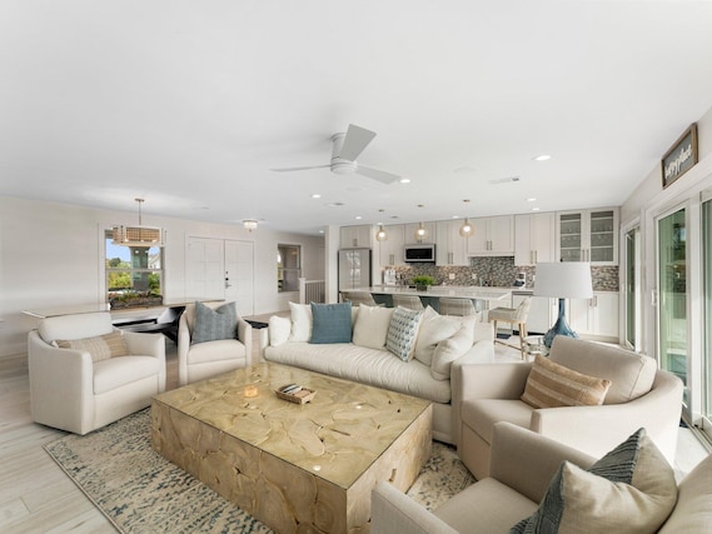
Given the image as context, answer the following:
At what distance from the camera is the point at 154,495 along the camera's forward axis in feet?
5.98

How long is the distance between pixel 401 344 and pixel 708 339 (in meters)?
2.34

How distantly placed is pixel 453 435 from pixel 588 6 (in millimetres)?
2474

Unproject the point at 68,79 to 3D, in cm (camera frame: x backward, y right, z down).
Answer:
(-172, -158, -103)

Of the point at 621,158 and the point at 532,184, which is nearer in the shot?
the point at 621,158

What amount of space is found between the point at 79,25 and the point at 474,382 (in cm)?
278

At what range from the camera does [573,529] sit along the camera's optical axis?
748mm

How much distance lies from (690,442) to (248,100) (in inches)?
154

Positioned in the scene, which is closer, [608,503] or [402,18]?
[608,503]

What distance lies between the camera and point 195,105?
204 cm

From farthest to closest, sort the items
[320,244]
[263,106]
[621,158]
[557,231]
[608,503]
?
[320,244], [557,231], [621,158], [263,106], [608,503]

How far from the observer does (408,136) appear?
2.60m

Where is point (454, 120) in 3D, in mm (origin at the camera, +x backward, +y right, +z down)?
(-2337, 683, -1022)

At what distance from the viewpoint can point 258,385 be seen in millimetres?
2496

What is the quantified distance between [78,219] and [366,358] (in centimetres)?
549

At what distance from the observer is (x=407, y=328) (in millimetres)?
3009

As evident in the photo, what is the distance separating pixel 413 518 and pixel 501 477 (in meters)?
0.61

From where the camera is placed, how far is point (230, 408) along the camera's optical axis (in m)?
2.11

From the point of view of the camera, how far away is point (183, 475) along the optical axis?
6.56ft

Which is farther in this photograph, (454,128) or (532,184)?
(532,184)

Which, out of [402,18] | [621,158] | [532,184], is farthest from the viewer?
[532,184]

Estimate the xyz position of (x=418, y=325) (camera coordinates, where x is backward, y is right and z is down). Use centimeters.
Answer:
(-299, 55, 53)

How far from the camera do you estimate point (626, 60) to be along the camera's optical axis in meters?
1.70
